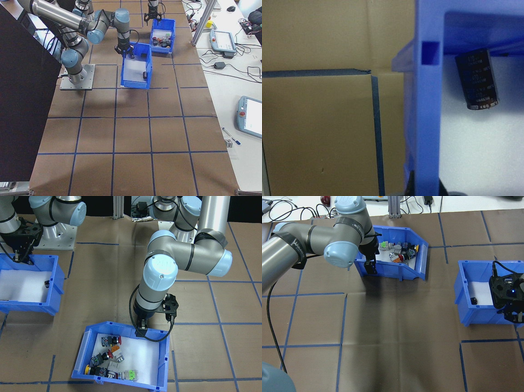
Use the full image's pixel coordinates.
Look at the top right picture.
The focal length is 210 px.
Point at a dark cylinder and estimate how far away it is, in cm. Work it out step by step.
Pixel: (477, 79)
Opposite edges: (470, 51), (484, 108)
Size in the image = √((484 − 470)² + (108 − 51)²) = 59 px
Actual size ≈ 6.2 cm
Distance = focal length × actual size ÷ size in the image = 210 × 6.2 ÷ 59 = 22.1 cm
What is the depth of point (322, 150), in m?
0.34
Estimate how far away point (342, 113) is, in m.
0.34
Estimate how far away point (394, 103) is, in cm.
33.3
